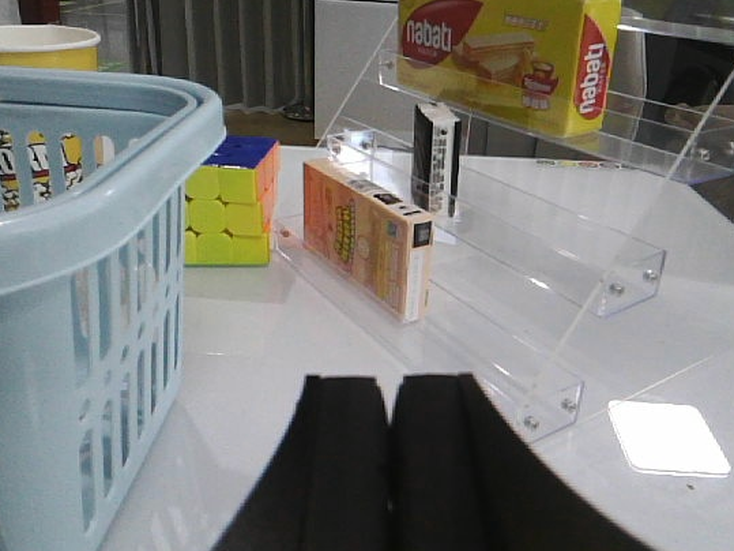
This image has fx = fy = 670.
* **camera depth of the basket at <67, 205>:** 20.3 cm.
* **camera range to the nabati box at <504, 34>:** 46.4 cm.
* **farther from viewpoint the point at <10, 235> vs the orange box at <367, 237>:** The orange box at <367, 237>.
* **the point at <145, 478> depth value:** 36.2 cm.
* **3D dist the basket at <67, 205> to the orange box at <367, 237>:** 31.9 cm.
